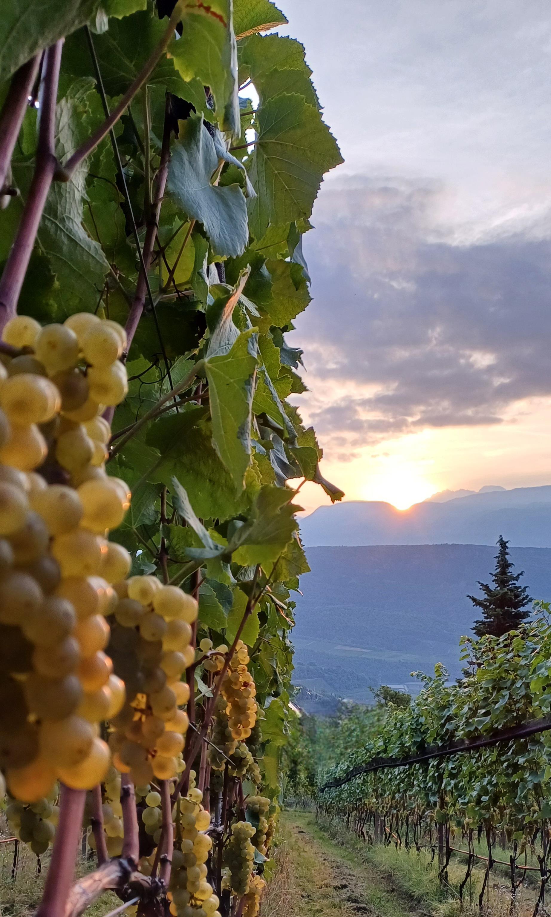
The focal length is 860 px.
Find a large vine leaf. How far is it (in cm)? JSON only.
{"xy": [232, 402], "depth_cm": 58.4}
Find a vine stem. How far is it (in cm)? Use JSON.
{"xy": [129, 204], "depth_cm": 63.5}
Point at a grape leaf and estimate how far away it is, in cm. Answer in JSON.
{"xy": [69, 212], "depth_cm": 55.4}
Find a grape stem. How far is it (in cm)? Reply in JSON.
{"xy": [220, 678], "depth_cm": 77.5}
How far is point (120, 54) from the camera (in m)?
0.685
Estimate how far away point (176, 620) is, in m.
0.356
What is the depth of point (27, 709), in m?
0.299
